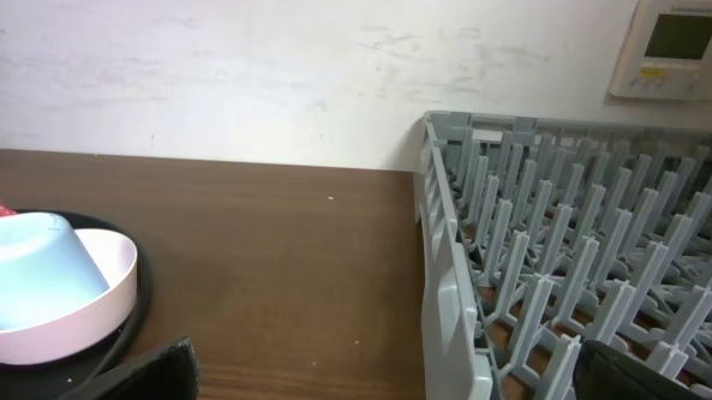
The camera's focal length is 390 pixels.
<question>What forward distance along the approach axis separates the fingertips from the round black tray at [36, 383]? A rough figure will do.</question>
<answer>About 12 cm</answer>
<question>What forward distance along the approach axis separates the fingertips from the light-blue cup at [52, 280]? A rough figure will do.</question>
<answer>About 15 cm</answer>
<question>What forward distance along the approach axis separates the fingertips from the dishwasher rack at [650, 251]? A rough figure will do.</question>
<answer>About 18 cm</answer>
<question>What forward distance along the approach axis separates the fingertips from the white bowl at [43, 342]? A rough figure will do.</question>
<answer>About 13 cm</answer>
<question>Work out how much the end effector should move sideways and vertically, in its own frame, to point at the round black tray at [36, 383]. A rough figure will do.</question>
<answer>24 cm left, 14 cm down</answer>
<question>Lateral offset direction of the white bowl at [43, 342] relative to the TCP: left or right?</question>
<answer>Left</answer>
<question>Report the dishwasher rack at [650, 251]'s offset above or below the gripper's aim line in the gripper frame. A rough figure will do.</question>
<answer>8 cm down</answer>
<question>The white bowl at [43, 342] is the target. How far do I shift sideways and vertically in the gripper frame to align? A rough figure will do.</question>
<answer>23 cm left, 12 cm down</answer>
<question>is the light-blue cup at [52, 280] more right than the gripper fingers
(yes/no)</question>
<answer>No</answer>
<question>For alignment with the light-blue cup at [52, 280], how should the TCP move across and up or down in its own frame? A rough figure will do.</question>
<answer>23 cm left, 8 cm down</answer>
